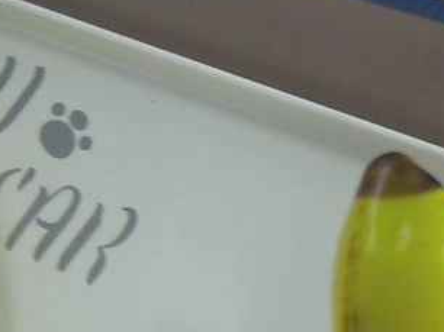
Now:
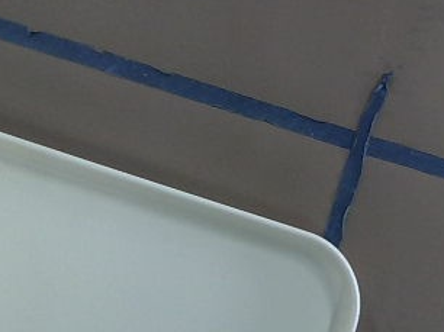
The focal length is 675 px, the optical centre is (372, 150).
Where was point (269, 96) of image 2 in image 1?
out of view
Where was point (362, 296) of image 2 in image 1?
out of view
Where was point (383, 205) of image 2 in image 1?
out of view
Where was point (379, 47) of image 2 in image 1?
out of view
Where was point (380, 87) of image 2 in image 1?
out of view
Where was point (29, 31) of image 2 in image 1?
out of view
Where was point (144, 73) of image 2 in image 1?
out of view
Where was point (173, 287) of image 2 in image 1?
out of view
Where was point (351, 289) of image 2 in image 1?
out of view
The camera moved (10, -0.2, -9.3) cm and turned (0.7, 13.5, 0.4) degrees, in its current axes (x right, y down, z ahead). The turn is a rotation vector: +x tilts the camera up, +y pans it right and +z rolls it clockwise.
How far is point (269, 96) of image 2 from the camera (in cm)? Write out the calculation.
In image 1: out of view, so can't triangulate
Estimated depth ≈ 33.3 cm
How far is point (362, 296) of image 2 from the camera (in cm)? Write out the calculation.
In image 1: out of view, so can't triangulate
Estimated depth ≈ 32.6 cm
